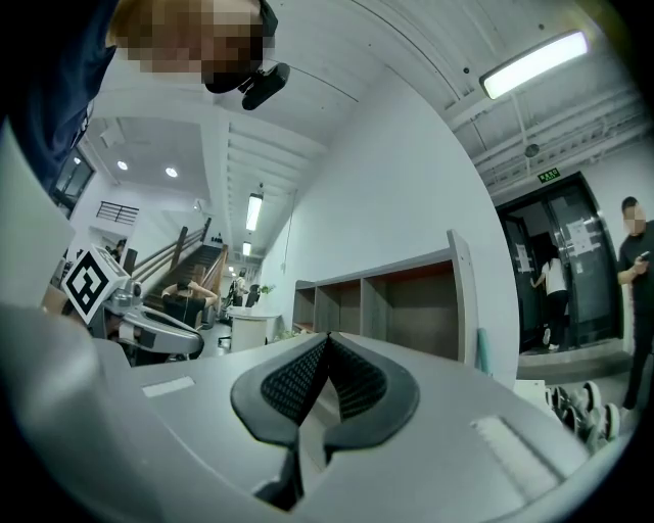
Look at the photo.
How far is pixel (311, 172) from where the picture was taken?
1737 millimetres
Say the depth of pixel (347, 257).
765 millimetres
pixel (423, 325) further from lens than pixel (340, 140)
no
Compute the norm of the vector from pixel (347, 257) to pixel (401, 250).
310 millimetres
What distance separates pixel (281, 220) from the camera?
2829 millimetres
From pixel (340, 140), how far is pixel (423, 325)?
1484 millimetres
Find the distance between pixel (326, 164) and the camera.
1340 millimetres
